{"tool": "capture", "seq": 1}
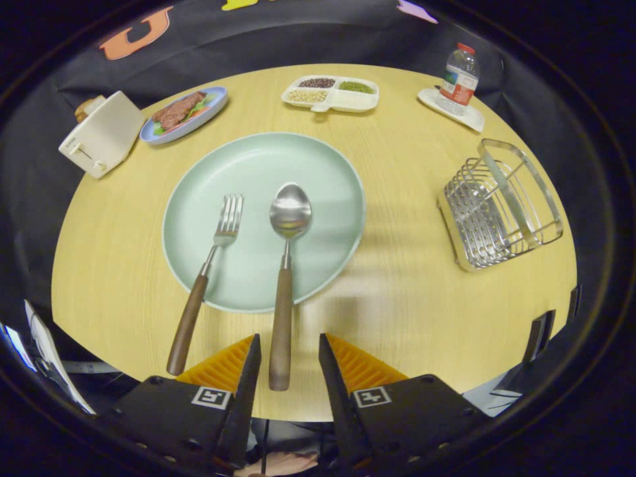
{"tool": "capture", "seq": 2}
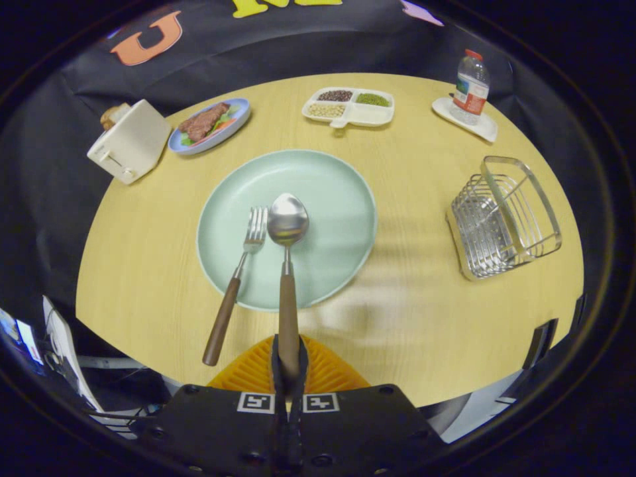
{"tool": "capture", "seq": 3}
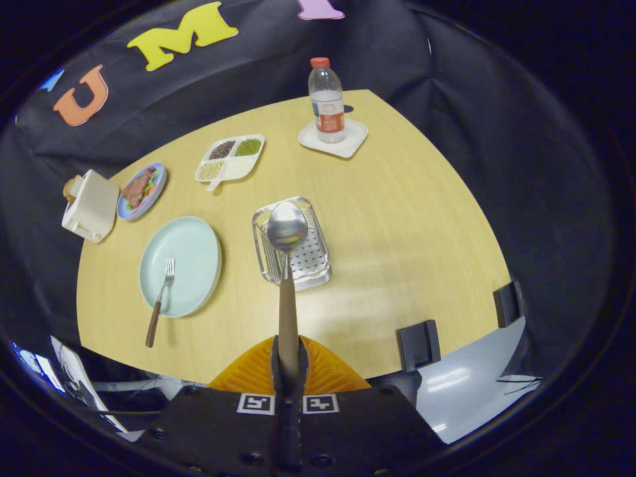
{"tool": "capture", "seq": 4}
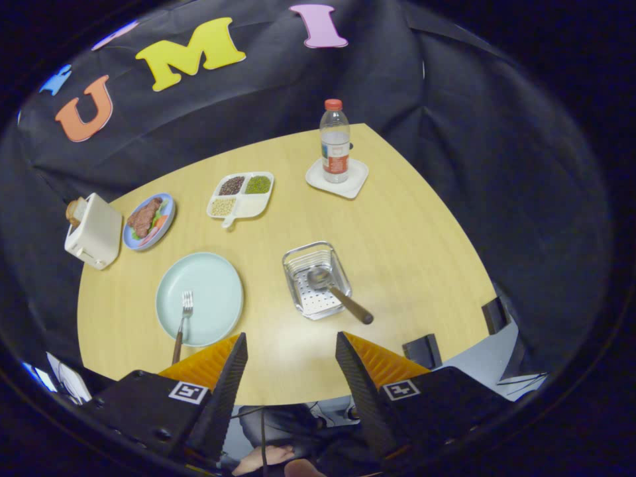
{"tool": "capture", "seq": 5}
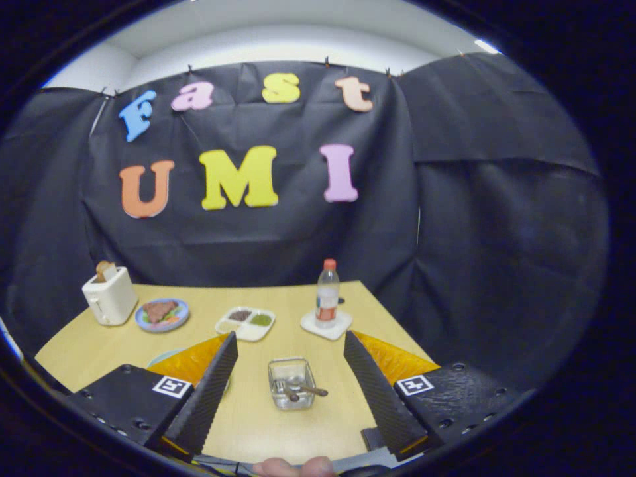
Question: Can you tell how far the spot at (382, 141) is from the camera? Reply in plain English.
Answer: 0.953 m, roughly.

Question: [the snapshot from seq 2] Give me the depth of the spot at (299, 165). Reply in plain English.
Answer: 0.261 m.

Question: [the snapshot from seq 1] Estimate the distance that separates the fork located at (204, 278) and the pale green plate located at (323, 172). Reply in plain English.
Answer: They're about 0.164 m apart.

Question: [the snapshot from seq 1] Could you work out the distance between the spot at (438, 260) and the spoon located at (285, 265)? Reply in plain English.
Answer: Around 0.148 m, point to point.

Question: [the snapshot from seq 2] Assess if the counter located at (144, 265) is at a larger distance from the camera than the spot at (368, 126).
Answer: nope

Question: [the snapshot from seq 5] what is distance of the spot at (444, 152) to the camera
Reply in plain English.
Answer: Depth: 0.769 m.

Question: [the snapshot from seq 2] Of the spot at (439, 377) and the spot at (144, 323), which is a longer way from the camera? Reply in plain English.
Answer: It's the spot at (144, 323).

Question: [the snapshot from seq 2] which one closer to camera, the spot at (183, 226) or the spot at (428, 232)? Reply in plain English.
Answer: The spot at (428, 232), by the look of it.

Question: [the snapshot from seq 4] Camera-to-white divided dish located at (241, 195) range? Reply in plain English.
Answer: 0.473 m, roughly.

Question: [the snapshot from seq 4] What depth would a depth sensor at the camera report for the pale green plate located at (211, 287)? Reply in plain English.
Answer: Close to 0.356 m.

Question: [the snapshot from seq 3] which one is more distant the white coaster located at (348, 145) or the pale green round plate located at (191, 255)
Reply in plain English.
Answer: The more distant is the white coaster.

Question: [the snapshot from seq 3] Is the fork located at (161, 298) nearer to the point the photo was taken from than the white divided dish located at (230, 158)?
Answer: yep

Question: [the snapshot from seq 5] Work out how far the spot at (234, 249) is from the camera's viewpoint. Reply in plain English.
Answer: Around 0.929 m.

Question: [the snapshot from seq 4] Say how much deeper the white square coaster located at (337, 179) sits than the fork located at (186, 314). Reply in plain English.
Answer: 0.141 m more distance.

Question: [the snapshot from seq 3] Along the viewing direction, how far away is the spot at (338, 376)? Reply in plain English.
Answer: Its depth is about 0.083 m.

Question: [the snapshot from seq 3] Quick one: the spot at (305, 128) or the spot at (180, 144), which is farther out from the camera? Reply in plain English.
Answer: The spot at (180, 144) is the farther one.

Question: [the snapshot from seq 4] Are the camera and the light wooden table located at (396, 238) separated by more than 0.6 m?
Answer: nope

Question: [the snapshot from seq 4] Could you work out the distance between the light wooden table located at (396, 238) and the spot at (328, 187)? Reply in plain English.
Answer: The distance is about 0.197 m.

